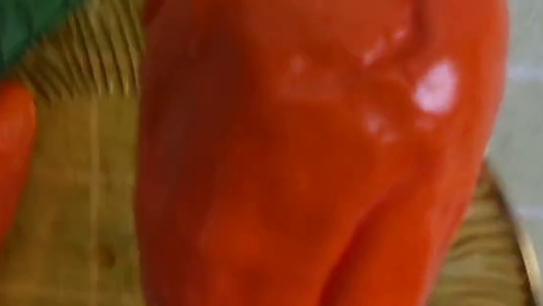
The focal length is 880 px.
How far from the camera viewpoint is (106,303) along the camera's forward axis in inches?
10.14

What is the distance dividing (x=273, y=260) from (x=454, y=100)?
22 mm

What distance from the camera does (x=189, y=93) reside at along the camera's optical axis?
0.083 meters

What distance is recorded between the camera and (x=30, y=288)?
0.262 metres

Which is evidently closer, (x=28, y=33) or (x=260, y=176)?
(x=260, y=176)

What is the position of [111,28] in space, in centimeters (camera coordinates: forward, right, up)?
(24.8, -4.5, 3.5)

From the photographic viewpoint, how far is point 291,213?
0.080m

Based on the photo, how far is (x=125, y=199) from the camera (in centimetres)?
25.5

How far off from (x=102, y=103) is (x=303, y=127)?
18.4 cm

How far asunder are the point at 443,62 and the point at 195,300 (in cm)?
3.3

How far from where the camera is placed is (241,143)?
79 mm

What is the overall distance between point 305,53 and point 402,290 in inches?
1.04

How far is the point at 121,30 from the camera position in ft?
0.812

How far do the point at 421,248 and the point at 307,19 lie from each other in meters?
0.025

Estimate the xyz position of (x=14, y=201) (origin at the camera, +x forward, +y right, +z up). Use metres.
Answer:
(0.248, -0.073, -0.014)

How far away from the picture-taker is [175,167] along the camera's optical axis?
8.5 centimetres

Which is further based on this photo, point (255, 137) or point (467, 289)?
point (467, 289)

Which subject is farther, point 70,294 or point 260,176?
point 70,294

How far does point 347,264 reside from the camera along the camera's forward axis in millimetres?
83

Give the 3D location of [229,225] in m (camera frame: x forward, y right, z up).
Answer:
(0.082, -0.004, -0.007)
